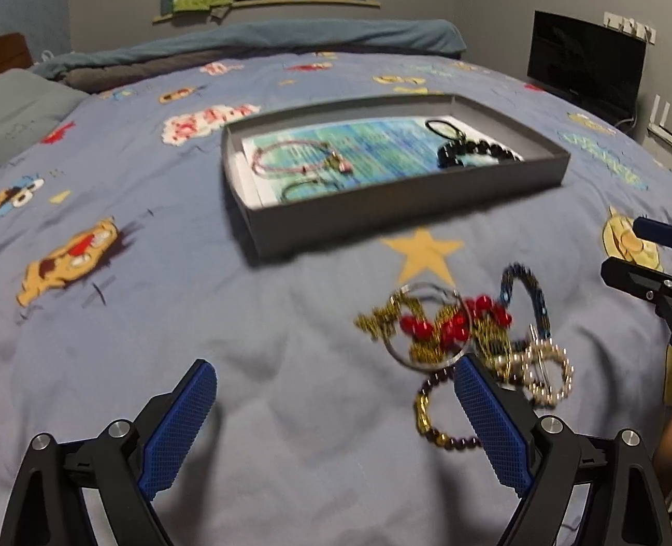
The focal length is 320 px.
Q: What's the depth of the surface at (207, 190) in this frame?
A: 24.5 cm
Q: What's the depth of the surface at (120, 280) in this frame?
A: 15.8 cm
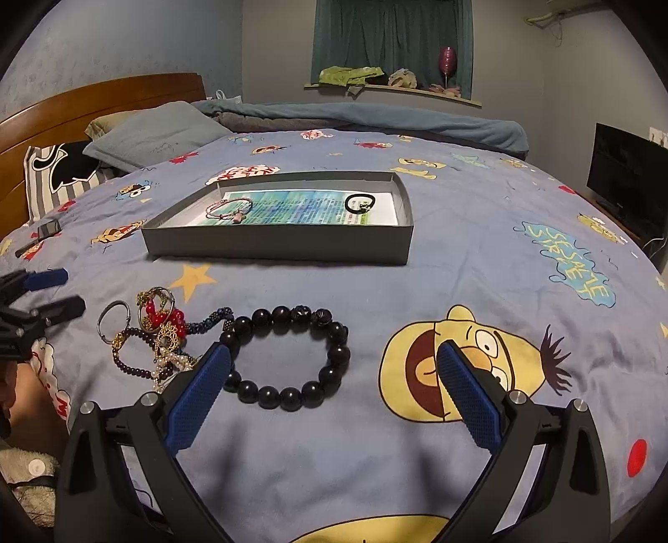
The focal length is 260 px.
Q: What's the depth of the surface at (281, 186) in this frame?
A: 37.8 cm
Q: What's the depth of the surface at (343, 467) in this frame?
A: 11.3 cm
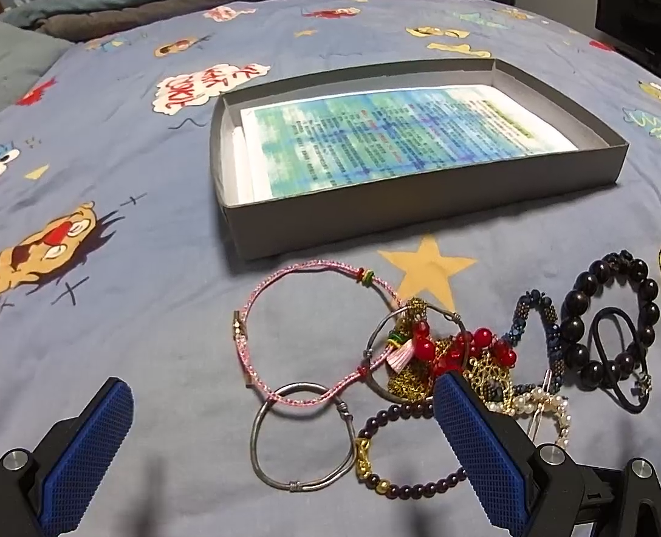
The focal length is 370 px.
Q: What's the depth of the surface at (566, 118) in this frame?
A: 26.6 cm
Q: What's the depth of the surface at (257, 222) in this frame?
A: 18.0 cm
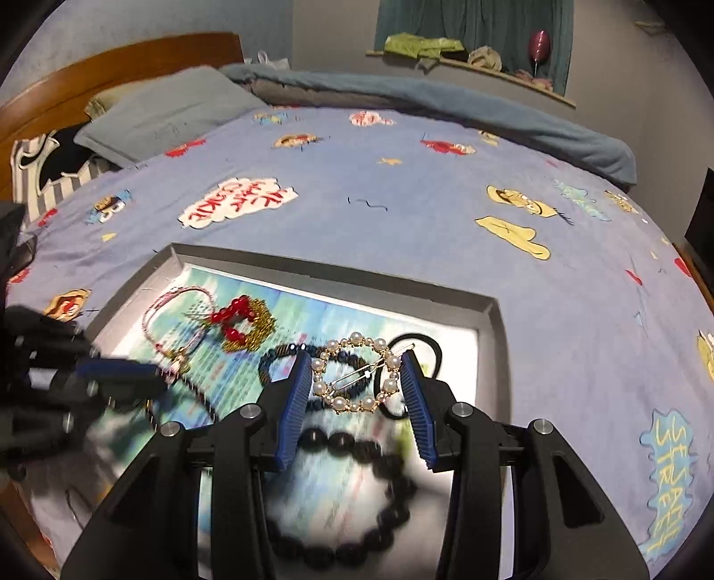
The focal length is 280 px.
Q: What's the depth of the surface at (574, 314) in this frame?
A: 19.6 cm
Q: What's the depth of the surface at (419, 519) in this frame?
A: 9.9 cm
